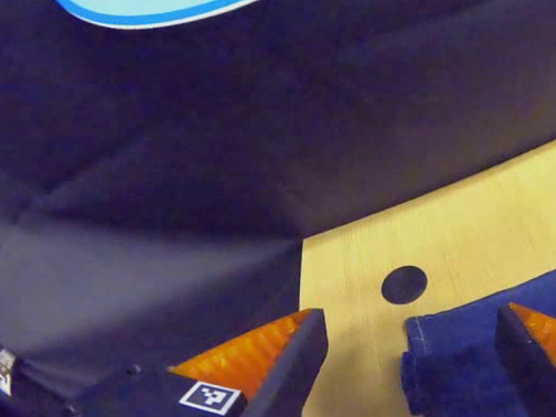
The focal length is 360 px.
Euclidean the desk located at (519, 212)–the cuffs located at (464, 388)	23.1 centimeters
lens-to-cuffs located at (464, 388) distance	23.6 centimeters
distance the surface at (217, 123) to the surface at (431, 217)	28.5 centimeters
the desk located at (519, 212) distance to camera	32.6 centimeters
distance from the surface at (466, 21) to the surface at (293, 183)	24.5 centimeters
